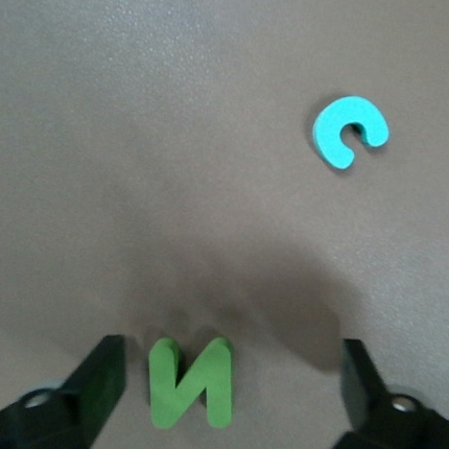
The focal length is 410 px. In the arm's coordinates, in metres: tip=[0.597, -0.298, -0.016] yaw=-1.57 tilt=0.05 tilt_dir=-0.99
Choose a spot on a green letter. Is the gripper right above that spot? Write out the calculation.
Green letter: pixel (173, 392)
Where the gripper would land: (233, 361)
Offset right in the image ≈ -0.022 m
Offset up in the image ≈ -0.005 m
Image right, in the arm's axes = (cos(yaw), sin(yaw)) = (cos(-1.57), sin(-1.57)) = (0.001, -1.000)
Image up, in the arm's axes = (-sin(yaw), cos(yaw)) = (1.000, 0.001)
Move = offset right × image right + offset up × image up = -0.022 × (0.001, -1.000) + (-0.005) × (1.000, 0.001) = (-0.005, 0.022) m
Goal = tip + move = (0.597, -0.298) + (-0.005, 0.022) = (0.592, -0.276) m
Distance to move = √((-0.005)² + 0.022²) = 0.023 m
Lined up (within 0.02 m)? 0.023 ≥ 0.02, so no
